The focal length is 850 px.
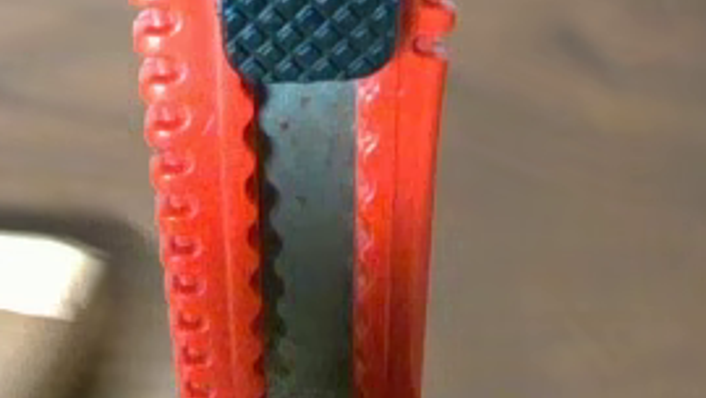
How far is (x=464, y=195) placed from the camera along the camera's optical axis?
0.430 meters

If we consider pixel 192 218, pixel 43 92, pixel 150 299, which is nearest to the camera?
pixel 192 218

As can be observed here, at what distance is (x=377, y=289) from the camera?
0.074 metres

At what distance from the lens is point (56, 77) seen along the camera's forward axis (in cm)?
46.2

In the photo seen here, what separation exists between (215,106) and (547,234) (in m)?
0.369

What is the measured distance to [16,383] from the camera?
0.386 m

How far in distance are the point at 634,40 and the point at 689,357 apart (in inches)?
6.23

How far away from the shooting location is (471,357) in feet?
1.349

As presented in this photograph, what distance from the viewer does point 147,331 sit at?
0.425 metres

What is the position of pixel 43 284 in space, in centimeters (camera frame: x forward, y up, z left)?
(43.4, -4.5, 16.3)

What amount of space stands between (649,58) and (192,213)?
16.06 inches

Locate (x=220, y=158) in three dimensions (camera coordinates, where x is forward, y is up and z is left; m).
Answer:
(0.070, 0.003, 0.011)

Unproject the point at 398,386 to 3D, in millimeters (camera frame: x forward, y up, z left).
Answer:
(78, -17, -4)

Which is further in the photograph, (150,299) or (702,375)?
(150,299)

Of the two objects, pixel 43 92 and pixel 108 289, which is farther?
pixel 43 92

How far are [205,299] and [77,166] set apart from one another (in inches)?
15.77

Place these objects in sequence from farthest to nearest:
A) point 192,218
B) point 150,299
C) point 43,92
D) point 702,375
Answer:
point 43,92 > point 150,299 > point 702,375 > point 192,218

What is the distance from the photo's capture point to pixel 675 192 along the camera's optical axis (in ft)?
1.384

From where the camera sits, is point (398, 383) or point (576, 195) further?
point (576, 195)

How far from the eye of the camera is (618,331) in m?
0.409

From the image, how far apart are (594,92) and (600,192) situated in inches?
2.03

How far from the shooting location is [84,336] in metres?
0.428

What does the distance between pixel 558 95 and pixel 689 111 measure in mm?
63
